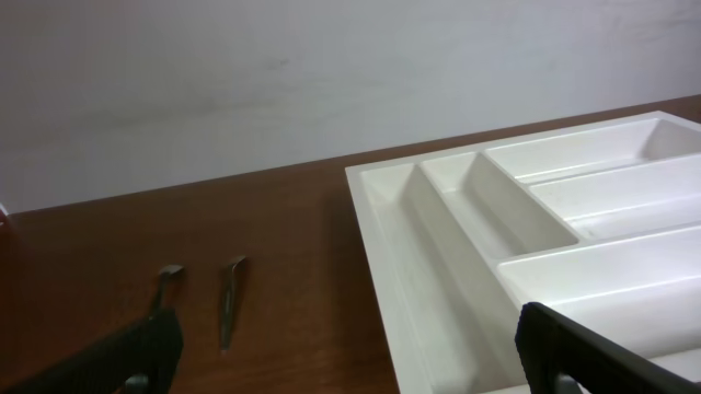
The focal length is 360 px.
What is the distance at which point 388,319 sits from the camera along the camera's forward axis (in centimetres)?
24.5

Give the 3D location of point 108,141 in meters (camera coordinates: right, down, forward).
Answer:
(-0.381, -0.088, 0.552)

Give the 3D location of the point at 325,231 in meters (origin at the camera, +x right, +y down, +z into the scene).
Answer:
(-0.031, 0.040, 0.424)

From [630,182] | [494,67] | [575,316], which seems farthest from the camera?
[494,67]

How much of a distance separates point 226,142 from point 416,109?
1.042 ft

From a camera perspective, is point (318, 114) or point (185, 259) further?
point (318, 114)

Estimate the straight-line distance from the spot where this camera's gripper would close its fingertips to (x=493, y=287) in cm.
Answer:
20.9

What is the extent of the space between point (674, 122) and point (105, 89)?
0.78 metres

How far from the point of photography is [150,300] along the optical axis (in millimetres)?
362

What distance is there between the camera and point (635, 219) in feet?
1.21

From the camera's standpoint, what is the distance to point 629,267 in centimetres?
28.6

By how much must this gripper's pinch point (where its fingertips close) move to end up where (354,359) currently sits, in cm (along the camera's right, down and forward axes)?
(0.3, 9.1, 17.8)

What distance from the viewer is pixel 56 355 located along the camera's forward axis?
31.7cm

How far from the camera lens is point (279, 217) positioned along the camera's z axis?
1.527ft

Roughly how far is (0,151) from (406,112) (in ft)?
2.09

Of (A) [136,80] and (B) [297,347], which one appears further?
(A) [136,80]

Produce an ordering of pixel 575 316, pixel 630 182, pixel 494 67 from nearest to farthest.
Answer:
pixel 575 316 → pixel 630 182 → pixel 494 67

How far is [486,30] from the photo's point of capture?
21.65 inches

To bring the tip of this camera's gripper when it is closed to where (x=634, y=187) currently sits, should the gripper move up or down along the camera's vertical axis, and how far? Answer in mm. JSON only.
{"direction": "up", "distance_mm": 45}

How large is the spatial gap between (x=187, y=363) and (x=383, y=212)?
26.2 centimetres

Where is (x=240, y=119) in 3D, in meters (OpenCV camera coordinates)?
(-0.177, -0.124, 0.563)

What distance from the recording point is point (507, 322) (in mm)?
252

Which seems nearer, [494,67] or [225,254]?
[225,254]

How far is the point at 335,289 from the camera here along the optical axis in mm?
339

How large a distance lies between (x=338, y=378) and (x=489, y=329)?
0.395ft

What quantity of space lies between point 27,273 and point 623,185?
705 mm

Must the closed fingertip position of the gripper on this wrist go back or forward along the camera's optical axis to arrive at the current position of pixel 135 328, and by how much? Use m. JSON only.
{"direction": "back", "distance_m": 0.018}
